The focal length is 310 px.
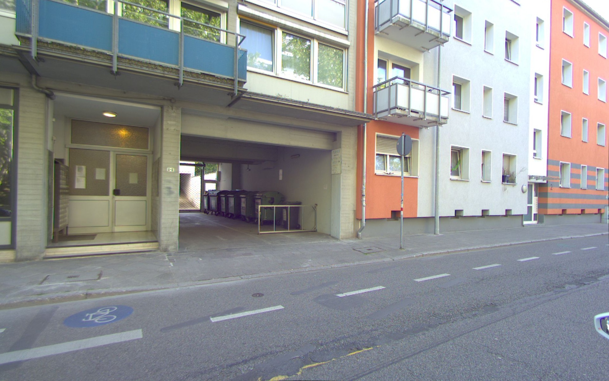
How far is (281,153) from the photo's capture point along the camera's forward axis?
553 inches

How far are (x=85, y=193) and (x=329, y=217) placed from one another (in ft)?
23.6

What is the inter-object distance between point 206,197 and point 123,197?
10.3 meters

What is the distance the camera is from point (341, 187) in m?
10.1

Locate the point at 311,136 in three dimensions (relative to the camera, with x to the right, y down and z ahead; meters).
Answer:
(0.17, -1.75, 10.17)

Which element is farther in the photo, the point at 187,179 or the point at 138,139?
the point at 187,179

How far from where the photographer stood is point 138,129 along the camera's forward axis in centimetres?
934

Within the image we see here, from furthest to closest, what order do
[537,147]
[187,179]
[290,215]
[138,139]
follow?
[187,179]
[537,147]
[290,215]
[138,139]

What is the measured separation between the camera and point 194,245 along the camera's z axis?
7.91m

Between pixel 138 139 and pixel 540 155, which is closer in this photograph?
pixel 138 139

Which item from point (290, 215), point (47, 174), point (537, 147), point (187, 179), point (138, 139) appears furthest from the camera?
point (187, 179)

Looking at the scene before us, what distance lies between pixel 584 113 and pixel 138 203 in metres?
24.8

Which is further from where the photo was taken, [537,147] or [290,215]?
[537,147]

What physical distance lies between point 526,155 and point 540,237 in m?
5.80

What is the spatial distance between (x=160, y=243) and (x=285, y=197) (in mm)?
6794

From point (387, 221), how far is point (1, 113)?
10.8 meters

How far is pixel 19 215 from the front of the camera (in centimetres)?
613

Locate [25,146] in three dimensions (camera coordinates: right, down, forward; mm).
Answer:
(-5521, -868, 6131)

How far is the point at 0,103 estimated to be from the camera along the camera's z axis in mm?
5994

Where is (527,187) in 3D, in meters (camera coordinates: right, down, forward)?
(12.05, -0.26, 17.04)

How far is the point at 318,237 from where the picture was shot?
9816mm

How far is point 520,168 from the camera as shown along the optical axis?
50.4ft

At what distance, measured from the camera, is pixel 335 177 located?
1017 cm
